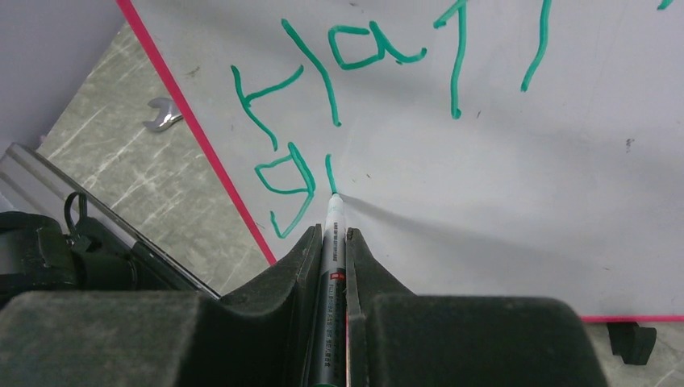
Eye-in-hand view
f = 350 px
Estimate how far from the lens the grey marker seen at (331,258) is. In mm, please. 125mm, roughly.
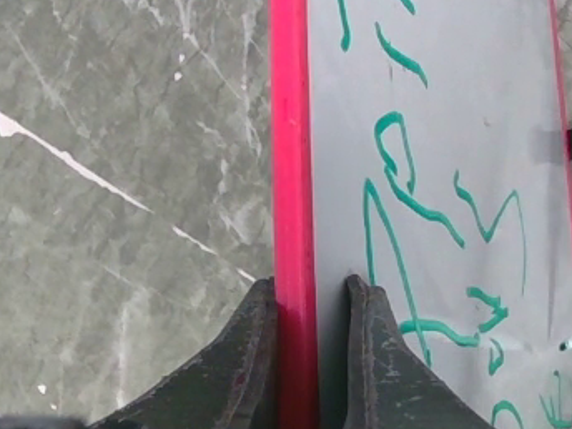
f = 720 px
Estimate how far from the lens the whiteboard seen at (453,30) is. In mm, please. 220mm, roughly.
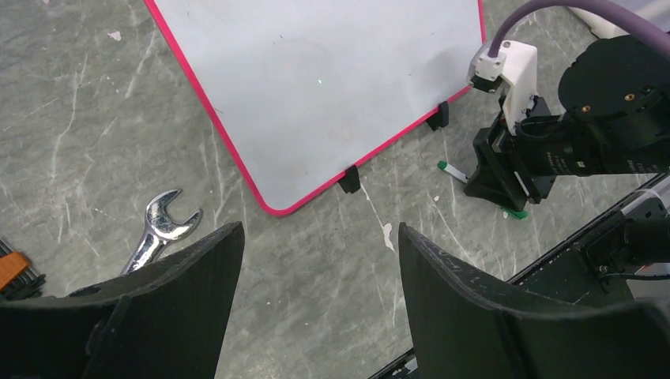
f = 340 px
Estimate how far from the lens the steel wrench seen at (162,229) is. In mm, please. 318mm, roughly.
